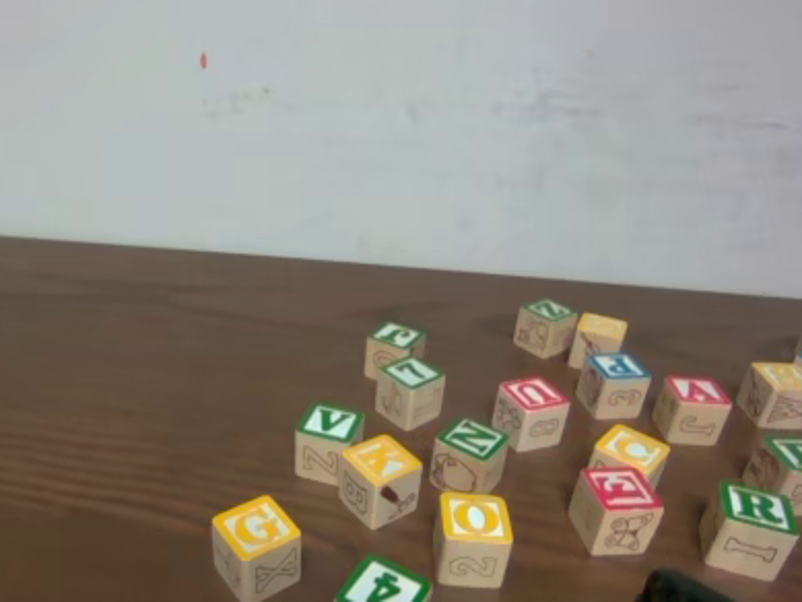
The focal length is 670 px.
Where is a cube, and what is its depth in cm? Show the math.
Position in the image: (747, 526)
Edges: (738, 571), (760, 492)
Size in pixels = sqrt((760 - 738)^2 + (571 - 492)^2) = 82 px
Real size: about 3.8 cm
Depth = focal length * real size / size in pixels = 670 * 3.8 / 82 = 31.0 cm
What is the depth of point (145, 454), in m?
0.379
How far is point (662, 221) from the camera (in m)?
0.560
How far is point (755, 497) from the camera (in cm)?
31.2
